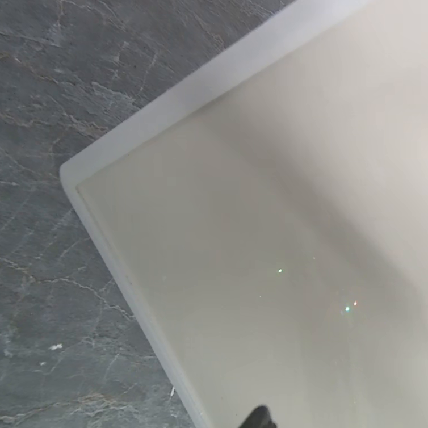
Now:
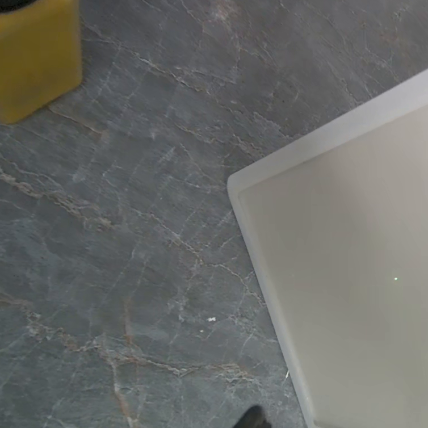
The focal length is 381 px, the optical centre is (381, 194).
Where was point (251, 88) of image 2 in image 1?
[86, 51]
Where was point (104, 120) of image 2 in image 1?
out of view
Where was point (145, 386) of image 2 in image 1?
out of view
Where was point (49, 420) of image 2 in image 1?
out of view
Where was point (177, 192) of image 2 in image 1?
out of view
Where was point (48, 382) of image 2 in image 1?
out of view
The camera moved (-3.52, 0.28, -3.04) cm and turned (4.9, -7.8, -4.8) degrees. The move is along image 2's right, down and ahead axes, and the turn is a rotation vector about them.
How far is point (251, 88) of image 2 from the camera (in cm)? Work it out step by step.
Match in image 1: (86, 51)
Lens distortion: small, but non-square pixels can throw off triangulation
Depth ~ 26.0 cm
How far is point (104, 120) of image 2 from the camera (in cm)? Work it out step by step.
Match in image 1: out of view, so can't triangulate
Depth ~ 20.7 cm
